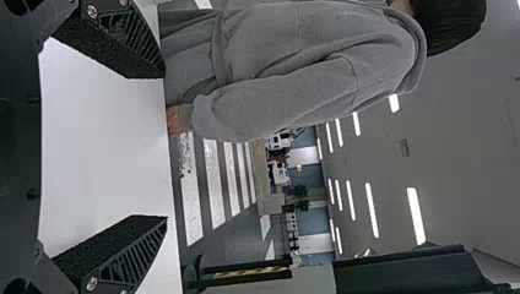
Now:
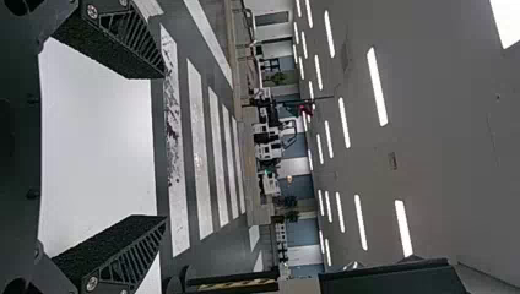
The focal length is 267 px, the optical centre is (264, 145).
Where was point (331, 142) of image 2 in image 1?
[341, 131]
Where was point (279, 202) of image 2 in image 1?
[289, 192]
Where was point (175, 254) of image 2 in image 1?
[190, 243]
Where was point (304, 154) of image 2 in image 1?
[314, 144]
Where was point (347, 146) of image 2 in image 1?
[357, 134]
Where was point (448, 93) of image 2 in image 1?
[463, 76]
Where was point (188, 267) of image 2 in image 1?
[202, 256]
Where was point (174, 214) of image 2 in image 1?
[187, 205]
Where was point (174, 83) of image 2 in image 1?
hidden
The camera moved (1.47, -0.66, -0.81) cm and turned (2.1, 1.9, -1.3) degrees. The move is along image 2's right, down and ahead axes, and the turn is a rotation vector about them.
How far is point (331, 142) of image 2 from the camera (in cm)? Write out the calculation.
Same point in image 1: (341, 131)
Lens distortion: small
Corrected for the turn = (341, 131) rotated by (-2.1, -1.9, 1.3) degrees = (332, 143)
Shift in x = 332 − 331 = 1 px, too small to triangulate
Estimated depth ≈ 851.6 cm
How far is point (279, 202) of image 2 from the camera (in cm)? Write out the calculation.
Same point in image 1: (289, 192)
Lens distortion: small
Corrected for the turn = (289, 192) rotated by (-2.1, -1.9, 1.3) degrees = (279, 202)
Shift in x = 279 − 279 = 0 px, too small to triangulate
Estimated depth ≈ 1464.0 cm
